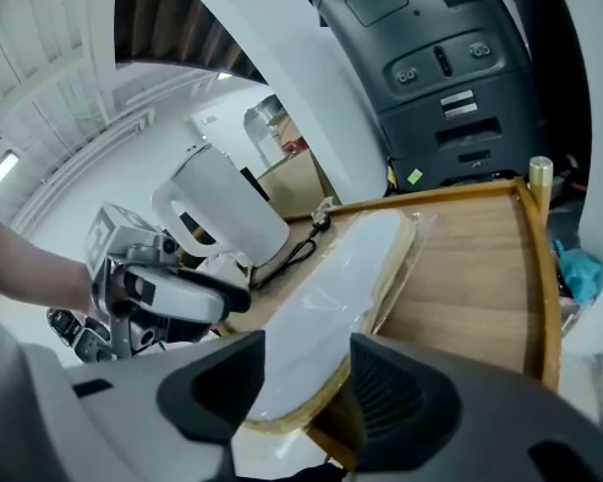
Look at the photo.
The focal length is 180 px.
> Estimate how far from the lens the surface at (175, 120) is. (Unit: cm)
About 249.2 cm from the camera.
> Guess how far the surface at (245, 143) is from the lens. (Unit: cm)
Around 318.5 cm.
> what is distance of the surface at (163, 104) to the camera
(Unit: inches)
Somewhere near 90.8 in.
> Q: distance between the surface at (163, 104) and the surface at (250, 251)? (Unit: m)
It comes to 3.763 m.
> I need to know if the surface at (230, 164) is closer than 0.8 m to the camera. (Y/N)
Y.
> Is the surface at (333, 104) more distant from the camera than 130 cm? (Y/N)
N.
